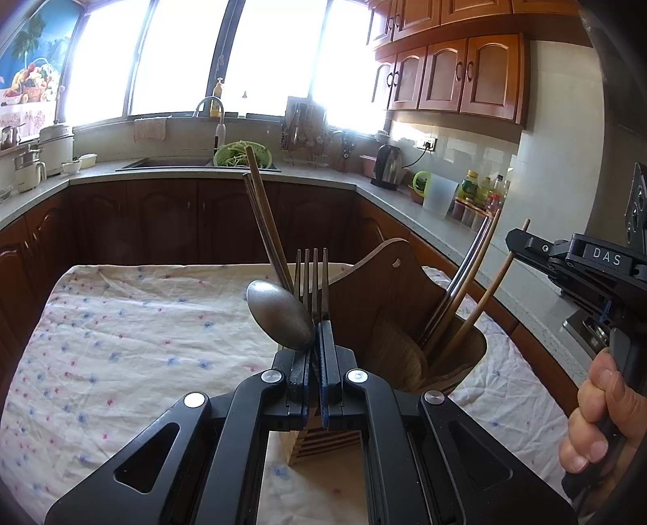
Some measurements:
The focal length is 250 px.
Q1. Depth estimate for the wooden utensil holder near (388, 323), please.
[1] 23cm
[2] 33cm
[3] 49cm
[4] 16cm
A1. 4

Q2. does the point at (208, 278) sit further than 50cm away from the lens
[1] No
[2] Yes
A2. 1

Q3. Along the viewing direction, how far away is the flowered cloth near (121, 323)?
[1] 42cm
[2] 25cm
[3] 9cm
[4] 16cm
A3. 2

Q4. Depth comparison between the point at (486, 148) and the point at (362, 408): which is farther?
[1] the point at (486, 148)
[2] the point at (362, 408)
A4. 1

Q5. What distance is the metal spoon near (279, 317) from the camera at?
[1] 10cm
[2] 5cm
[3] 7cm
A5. 1

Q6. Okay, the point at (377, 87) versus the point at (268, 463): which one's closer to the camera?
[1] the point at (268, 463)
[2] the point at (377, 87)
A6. 1

